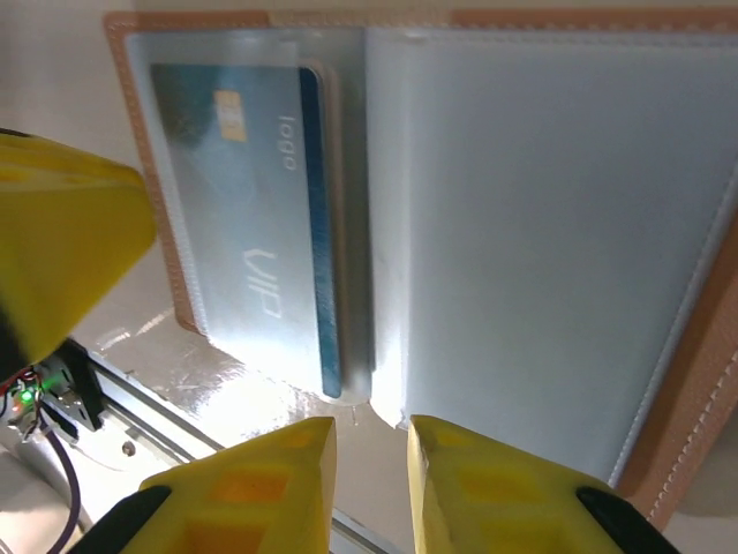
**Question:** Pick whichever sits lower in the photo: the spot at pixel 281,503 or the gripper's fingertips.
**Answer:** The spot at pixel 281,503

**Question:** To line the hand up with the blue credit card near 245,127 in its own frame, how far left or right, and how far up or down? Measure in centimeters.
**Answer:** Left: 3.0 centimeters, then up: 5.6 centimeters

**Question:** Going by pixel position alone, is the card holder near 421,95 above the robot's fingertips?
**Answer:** Yes

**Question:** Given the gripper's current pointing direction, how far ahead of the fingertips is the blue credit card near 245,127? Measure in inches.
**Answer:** 1.6 inches

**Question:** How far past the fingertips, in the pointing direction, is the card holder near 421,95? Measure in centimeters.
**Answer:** 1.7 centimeters

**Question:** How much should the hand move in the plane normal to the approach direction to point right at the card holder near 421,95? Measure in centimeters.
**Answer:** Right: 0.8 centimeters, then up: 6.5 centimeters

